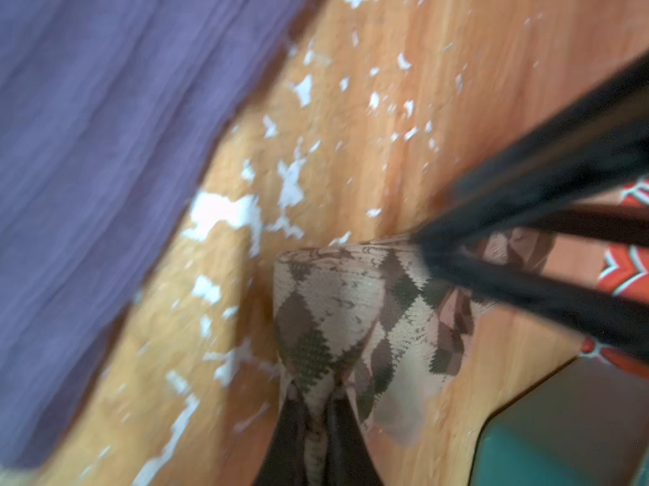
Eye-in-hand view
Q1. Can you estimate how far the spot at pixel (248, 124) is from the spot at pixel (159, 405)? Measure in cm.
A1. about 9.3 centimetres

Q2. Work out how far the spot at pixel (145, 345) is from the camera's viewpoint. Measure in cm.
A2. about 8.5 centimetres

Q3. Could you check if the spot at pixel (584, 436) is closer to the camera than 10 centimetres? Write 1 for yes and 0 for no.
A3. 0

